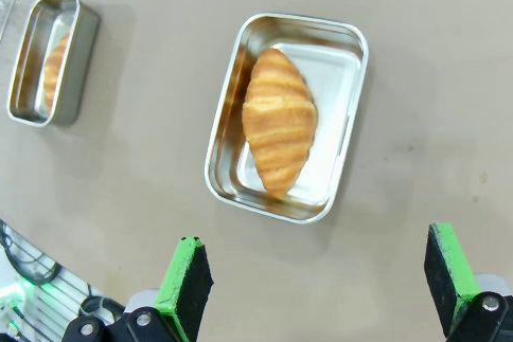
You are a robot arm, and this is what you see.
Based on the photo, the length of the bread at <280, 111> is estimated at 121 mm.
The direct distance between the container at <56, 15> and the bread at <280, 111> works out to 424 mm.
Width-wise, the bread at <280, 111> comes in at 71 mm.
Of the bread at <280, 111> and the container at <56, 15>, the camera is farther from the container.
